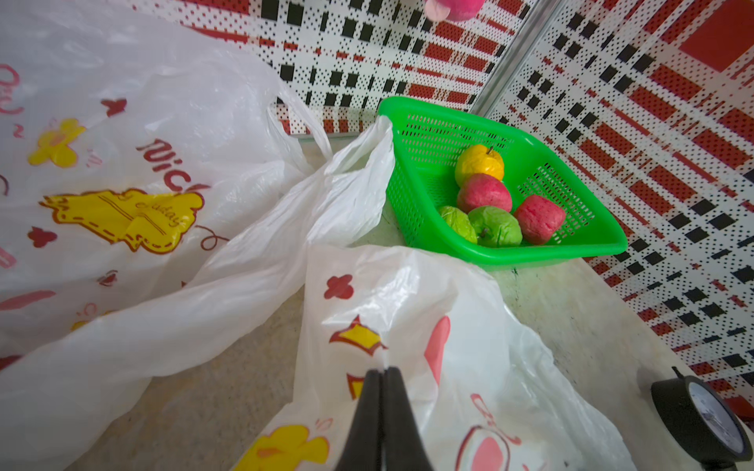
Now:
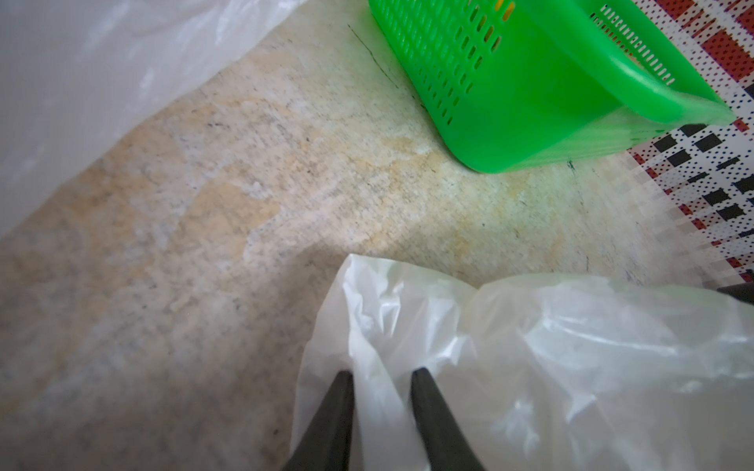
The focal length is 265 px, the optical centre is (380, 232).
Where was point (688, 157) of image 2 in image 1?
[642, 268]
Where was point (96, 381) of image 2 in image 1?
[252, 347]
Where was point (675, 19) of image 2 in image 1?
[607, 170]
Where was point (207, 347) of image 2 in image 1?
[286, 344]
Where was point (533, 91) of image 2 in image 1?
[442, 243]
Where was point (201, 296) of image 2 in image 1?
[286, 323]
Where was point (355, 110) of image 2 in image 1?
[363, 239]
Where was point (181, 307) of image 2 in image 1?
[279, 326]
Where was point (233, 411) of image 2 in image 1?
[292, 370]
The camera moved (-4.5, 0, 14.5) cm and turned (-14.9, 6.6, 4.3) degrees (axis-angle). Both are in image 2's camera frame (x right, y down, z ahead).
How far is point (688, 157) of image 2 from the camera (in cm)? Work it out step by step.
In image 1: (642, 268)
Lens distortion: small
Without the rotation = (642, 268) rotated by (14.9, -6.6, -4.3) degrees = (589, 182)
Parallax in x = 589 - 688 = -99 px
Pixels from centre = 589 - 380 = 209 px
Depth = (focal length · move right - pixels from centre · move ahead) / parallax = (265 · (-4.5) - 209 · 14.5) / (-99) = (-1192.5 - 3030.5) / (-99) = -4223 / (-99) = 42.7 cm
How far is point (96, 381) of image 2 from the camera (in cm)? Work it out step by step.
In image 1: (252, 347)
Lens distortion: small, but non-square pixels can throw off triangulation
Depth by eye ≈ 7.4 cm
